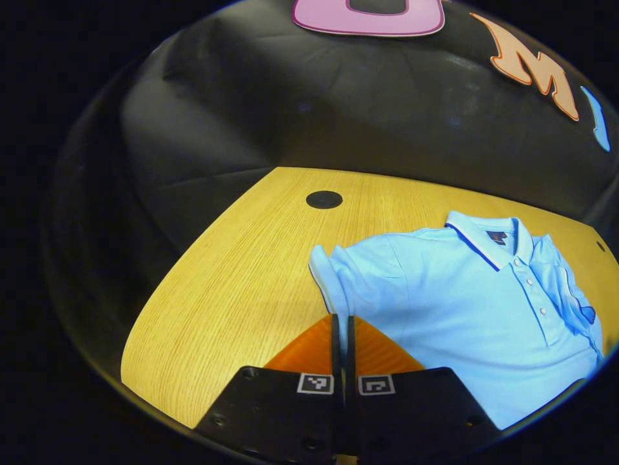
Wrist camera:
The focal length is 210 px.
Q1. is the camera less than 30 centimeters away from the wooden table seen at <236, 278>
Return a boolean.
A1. true

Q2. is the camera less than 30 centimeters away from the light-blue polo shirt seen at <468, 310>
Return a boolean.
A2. true

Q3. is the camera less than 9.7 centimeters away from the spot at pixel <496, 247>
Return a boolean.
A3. false

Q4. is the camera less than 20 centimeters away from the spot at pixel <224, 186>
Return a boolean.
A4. false

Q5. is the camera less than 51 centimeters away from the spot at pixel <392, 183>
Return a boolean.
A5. true

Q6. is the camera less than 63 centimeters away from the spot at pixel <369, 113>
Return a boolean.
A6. true

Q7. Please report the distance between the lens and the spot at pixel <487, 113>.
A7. 19.3 centimeters

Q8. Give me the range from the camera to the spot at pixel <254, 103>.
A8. 30.8 centimeters

